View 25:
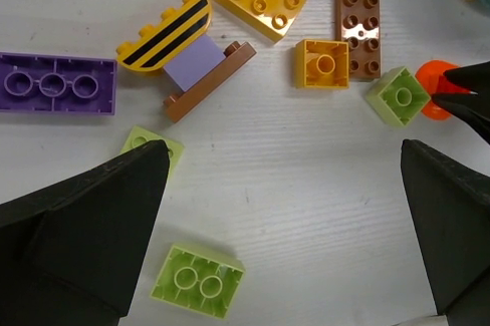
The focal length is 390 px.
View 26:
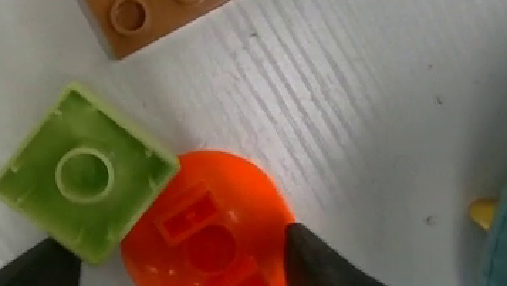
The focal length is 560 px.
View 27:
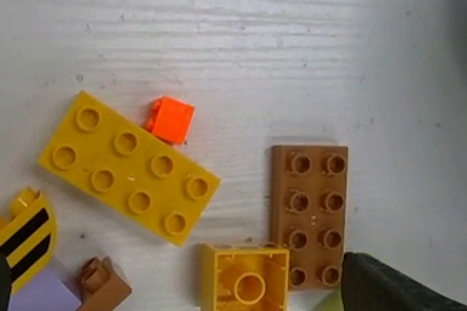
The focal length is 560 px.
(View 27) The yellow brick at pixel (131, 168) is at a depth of 8.3 in.
